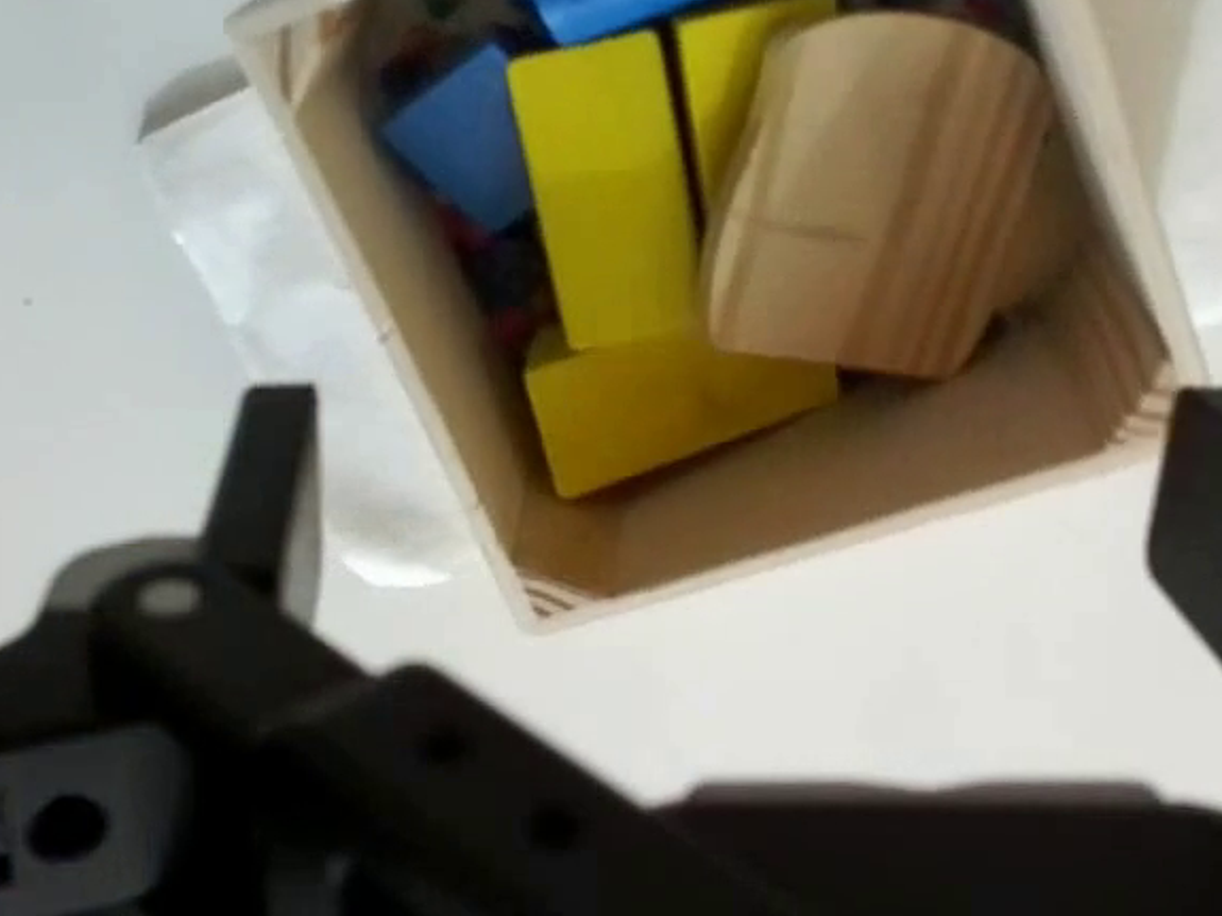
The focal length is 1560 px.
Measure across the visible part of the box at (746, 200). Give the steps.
True size ≈ 13.0 cm
Opposite edges: (393, 361), (1099, 40)
Size in pixels = √((1099 - 393)² + (361 - 40)²) = 776 px
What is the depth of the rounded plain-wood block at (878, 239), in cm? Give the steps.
True size ≈ 6.9 cm
Opposite edges: (860, 367), (911, 16)
Size in pixels = √((911 - 860)² + (367 - 16)²) = 355 px
Depth = focal length × true size / size in pixels = 1560 × 6.9 / 355 = 30.3 cm
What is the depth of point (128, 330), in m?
0.359
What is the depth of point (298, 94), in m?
0.267
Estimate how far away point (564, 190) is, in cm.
29.9
